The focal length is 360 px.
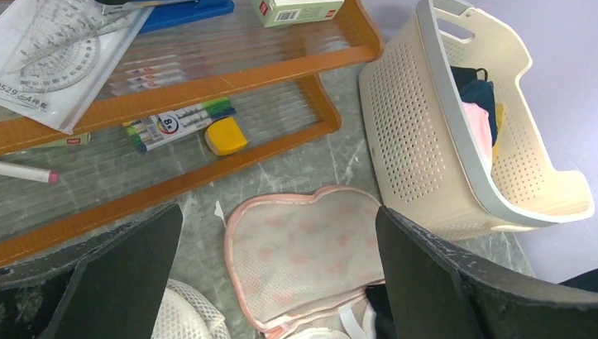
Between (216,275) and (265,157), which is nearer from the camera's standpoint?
(216,275)

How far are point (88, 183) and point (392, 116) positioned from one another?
0.44 meters

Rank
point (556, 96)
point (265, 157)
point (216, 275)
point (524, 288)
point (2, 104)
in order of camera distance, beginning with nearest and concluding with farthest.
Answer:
1. point (524, 288)
2. point (2, 104)
3. point (216, 275)
4. point (265, 157)
5. point (556, 96)

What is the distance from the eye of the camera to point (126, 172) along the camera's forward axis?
0.41m

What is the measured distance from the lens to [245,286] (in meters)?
0.41

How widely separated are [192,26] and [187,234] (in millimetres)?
232

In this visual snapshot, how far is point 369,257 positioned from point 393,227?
0.41m

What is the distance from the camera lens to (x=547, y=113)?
0.72 metres

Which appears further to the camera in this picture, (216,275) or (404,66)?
(404,66)

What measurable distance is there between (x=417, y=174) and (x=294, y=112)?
21.2 cm

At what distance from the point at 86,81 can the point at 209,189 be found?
0.714ft

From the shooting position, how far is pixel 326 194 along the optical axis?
54.7 centimetres

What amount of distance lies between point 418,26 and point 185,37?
361 millimetres

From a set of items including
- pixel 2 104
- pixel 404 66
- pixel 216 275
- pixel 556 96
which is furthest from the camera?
pixel 556 96

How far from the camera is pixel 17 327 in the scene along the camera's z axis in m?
0.06

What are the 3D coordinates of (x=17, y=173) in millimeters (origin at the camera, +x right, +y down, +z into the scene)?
(-276, 4, 341)

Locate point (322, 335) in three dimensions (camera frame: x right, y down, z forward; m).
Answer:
(0.029, 0.201, 0.430)

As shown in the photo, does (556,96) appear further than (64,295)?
Yes

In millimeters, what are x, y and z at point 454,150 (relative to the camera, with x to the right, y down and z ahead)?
(200, -25, 462)

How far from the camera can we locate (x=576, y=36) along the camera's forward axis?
0.66 m

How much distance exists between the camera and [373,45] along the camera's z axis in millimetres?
468

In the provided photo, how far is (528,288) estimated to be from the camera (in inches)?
2.67

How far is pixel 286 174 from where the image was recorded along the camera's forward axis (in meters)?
0.52
